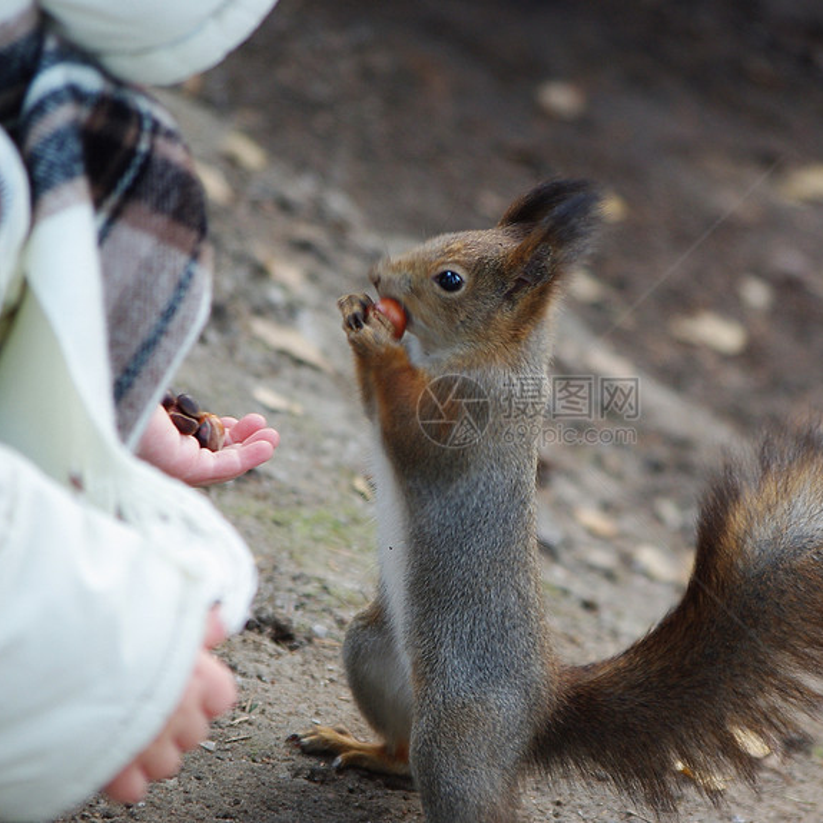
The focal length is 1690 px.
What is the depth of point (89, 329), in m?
0.56
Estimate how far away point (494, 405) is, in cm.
82.1
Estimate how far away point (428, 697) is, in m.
0.77
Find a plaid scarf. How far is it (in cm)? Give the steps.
Position in the image: (112, 179)
Endpoints: (22, 16), (181, 359)
Size in the image = √((181 − 22)² + (359 − 16)²) = 378 px
True size ≈ 13.0 cm
Depth = focal length × true size ÷ size in the image = 1690 × 13.0 ÷ 378 = 58.1 cm
